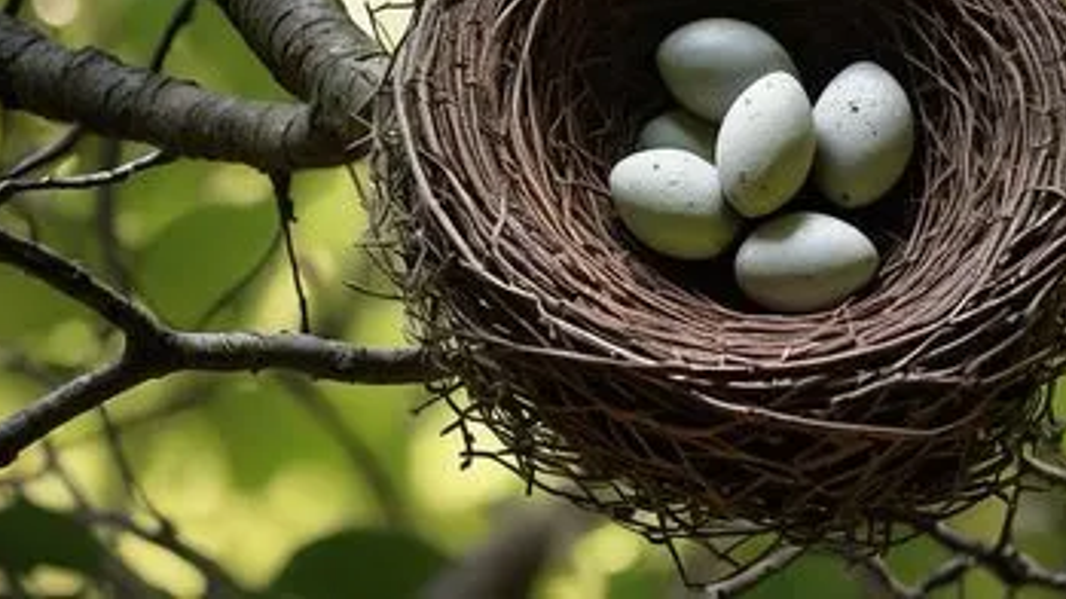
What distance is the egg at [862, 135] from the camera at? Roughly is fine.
About 26 inches

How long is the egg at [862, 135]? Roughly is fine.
About 1 inch

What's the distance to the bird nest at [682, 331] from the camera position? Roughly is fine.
About 24 inches

